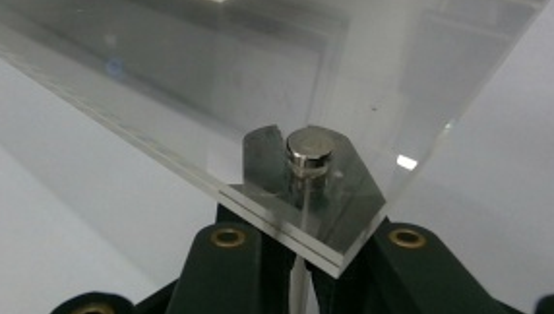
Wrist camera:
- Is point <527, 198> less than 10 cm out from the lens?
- No
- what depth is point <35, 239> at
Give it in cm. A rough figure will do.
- Approx. 14 cm
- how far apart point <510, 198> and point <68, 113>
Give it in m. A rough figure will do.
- Approx. 0.17 m
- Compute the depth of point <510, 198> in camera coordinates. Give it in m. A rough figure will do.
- Approx. 0.13 m
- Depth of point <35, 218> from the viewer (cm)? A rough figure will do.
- Approx. 15 cm
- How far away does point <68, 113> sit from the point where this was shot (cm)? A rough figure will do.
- Approx. 18 cm
